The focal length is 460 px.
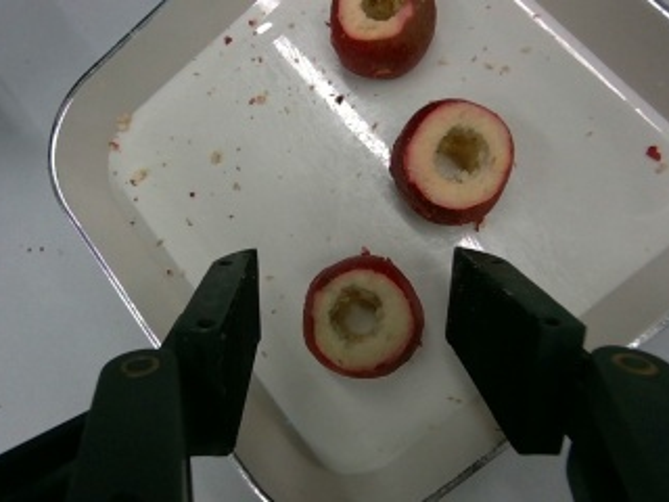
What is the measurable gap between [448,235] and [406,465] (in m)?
0.06

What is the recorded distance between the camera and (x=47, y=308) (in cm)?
14.7

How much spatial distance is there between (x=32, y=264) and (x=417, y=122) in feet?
0.44

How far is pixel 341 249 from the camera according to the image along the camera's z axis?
0.13 m

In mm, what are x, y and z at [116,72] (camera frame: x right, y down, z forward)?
(-67, -54, 135)

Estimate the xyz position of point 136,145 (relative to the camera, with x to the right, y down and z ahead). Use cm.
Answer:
(-6.5, -3.4, 14.5)

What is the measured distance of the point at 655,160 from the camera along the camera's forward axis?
12.2cm

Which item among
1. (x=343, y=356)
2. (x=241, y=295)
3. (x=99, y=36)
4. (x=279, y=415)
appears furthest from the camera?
(x=99, y=36)

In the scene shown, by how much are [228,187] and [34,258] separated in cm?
7.4

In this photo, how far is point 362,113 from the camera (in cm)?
13.4

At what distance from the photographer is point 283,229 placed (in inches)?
5.29

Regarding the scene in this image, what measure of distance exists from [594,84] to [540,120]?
0.056 ft

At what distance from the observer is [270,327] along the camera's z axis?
132mm

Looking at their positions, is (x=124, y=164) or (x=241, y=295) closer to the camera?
(x=241, y=295)

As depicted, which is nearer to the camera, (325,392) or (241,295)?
(241,295)

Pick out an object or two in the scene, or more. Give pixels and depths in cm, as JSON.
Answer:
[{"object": "tray", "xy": [90, 137], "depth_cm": 14.0}]

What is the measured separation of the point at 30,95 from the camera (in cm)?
15.7

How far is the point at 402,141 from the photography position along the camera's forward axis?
112 millimetres
